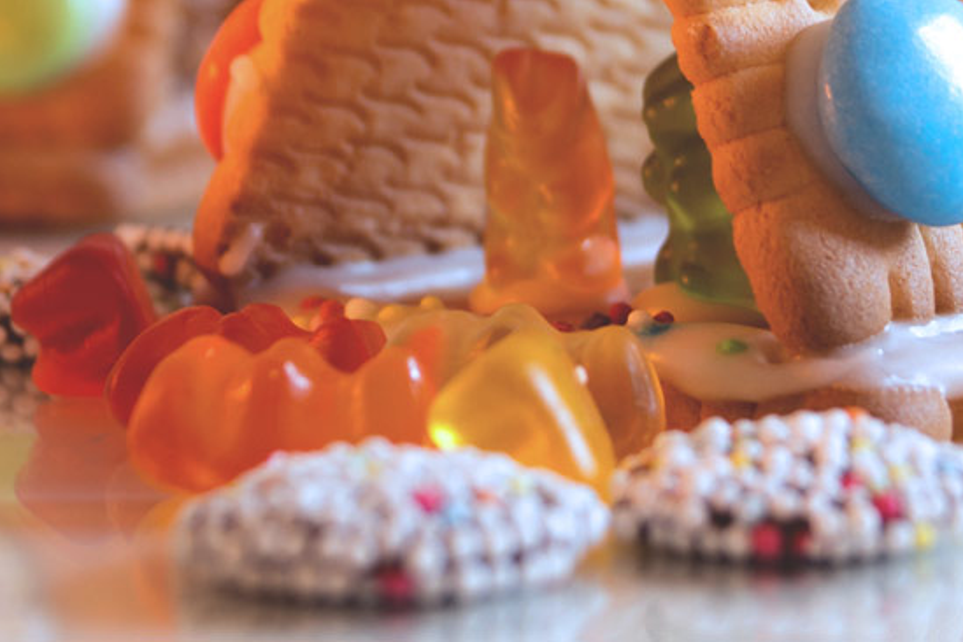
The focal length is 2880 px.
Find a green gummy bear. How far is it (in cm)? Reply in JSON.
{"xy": [688, 195], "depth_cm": 20.7}
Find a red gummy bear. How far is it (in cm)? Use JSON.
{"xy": [83, 314], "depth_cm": 21.2}
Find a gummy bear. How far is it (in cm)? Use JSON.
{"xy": [548, 192], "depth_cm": 21.5}
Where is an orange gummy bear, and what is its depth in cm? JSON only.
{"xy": [269, 406], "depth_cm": 18.3}
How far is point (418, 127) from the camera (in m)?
0.22
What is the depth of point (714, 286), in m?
0.20
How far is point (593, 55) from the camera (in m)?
0.23
